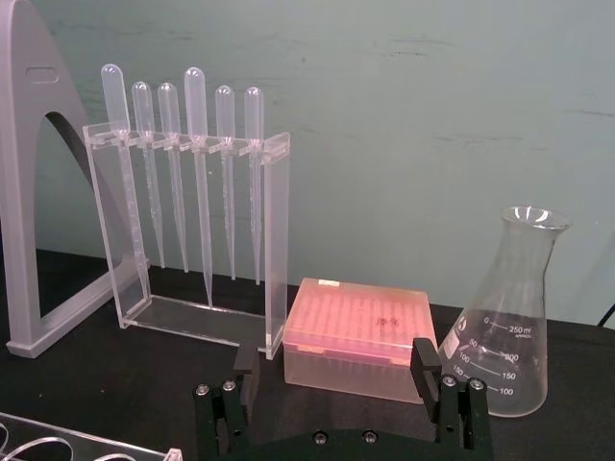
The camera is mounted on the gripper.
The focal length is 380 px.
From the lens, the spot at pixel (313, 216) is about 74.1cm away.
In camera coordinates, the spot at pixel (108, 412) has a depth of 27.7cm.
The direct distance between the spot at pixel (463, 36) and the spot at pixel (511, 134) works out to 17.5cm.
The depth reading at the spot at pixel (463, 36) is 56.7cm.
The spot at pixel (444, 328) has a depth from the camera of 38.4cm.
